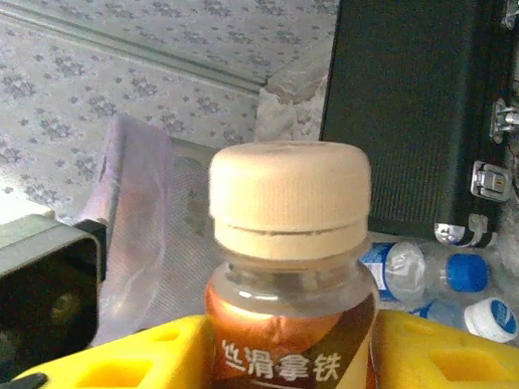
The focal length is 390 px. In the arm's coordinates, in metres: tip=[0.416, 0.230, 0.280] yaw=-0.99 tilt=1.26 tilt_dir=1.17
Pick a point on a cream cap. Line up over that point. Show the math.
Cream cap: pixel (290, 198)
Spot straight below the gripper: right of the image
Error right in the image ≈ 0.032 m (measured parallel to the ground, though from here the point appears left of the landing spot)
Error up in the image ≈ 0.017 m
Image right, in the arm's axes = (cos(yaw), sin(yaw)) = (cos(-0.99), sin(-0.99)) = (0.549, -0.836)
Image up, in the arm's axes = (-sin(yaw), cos(yaw)) = (0.836, 0.549)
Move = error right · image right + error up · image up = 0.032 · (0.549, -0.836) + 0.017 · (0.836, 0.549) = (0.032, -0.017) m
New position = tip + move = (0.416, 0.230) + (0.032, -0.017) = (0.448, 0.213) m
Length of the move = √(0.032² + (-0.017)²) = 0.036 m
Lined up before the move (within 0.02 m)? 0.036 ≥ 0.02, so no
